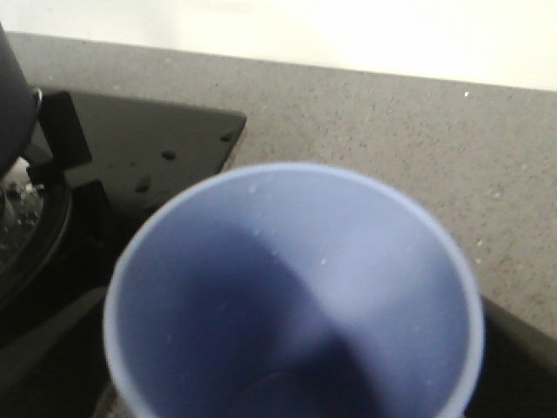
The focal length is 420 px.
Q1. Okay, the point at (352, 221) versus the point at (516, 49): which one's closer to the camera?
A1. the point at (352, 221)

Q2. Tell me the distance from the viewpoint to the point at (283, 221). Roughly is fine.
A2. 12 cm

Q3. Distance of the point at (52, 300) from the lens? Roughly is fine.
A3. 21 cm

